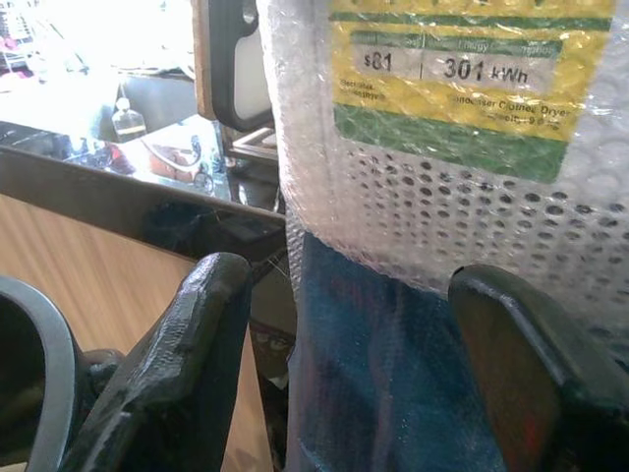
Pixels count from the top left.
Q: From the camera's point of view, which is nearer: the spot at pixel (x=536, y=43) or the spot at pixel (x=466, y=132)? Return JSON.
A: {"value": "spot at pixel (x=536, y=43)"}
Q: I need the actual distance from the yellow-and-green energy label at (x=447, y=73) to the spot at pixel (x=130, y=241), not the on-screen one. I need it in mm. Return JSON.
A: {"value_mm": 561}
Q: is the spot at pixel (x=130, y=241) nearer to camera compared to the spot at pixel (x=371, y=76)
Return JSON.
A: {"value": false}
